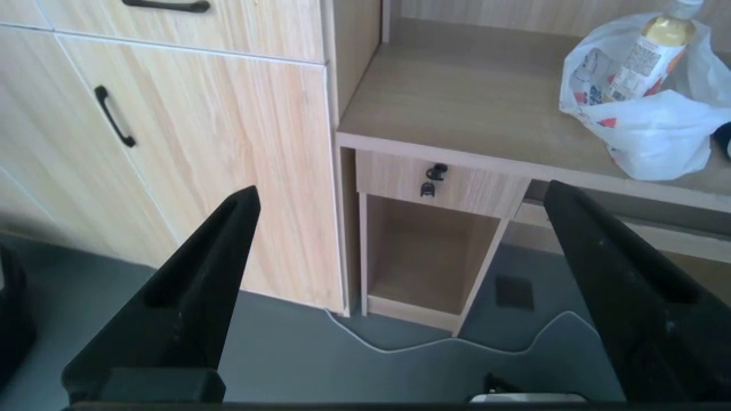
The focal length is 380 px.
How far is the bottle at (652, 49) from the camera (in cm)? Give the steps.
Actual size ≈ 6.3 cm
Edge pixels: (637, 39), (675, 65)
Size in the image = √((675 - 637)² + (65 - 39)²) = 46 px
Depth = focal length × actual size / size in the image = 380 × 6.3 / 46 = 52.0 cm
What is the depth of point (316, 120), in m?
0.543
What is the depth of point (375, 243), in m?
0.863
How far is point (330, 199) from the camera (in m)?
0.655
